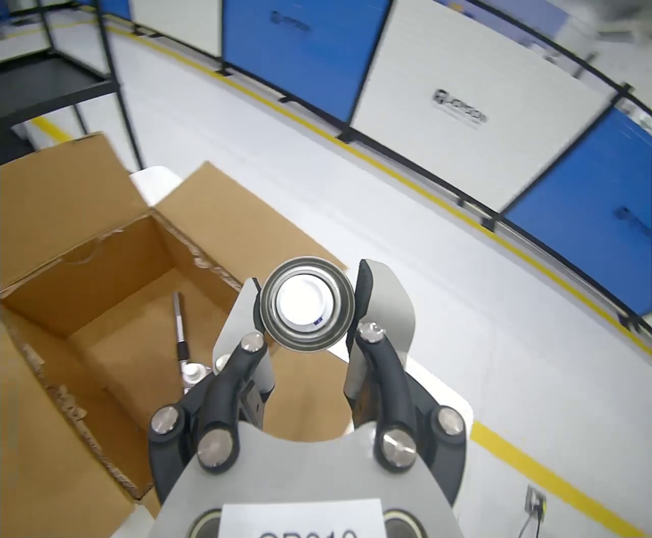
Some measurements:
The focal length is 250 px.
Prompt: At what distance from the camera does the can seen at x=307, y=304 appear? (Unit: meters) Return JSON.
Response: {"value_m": 0.101}

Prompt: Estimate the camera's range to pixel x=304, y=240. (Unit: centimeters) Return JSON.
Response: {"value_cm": 37.1}

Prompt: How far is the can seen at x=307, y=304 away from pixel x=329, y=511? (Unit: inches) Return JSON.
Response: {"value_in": 2.5}

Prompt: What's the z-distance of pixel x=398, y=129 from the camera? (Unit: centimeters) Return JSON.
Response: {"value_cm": 199.7}

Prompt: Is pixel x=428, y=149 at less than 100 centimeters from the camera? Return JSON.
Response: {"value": false}

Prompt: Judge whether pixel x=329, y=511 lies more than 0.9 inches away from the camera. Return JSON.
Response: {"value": true}

